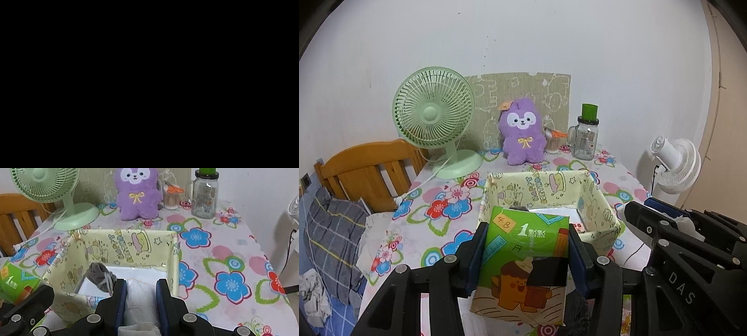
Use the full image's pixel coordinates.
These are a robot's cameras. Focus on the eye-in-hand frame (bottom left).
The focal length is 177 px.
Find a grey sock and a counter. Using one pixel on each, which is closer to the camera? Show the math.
Grey sock: pixel (100, 277), depth ≈ 29.3 cm
Counter: pixel (227, 249), depth ≈ 39.7 cm
Compare the depths: 29.3 < 39.7
Closer to the camera: grey sock
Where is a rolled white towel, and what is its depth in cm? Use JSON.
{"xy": [142, 333], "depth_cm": 7.5}
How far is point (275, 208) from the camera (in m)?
0.603
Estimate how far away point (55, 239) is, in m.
0.500
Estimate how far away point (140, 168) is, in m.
0.519
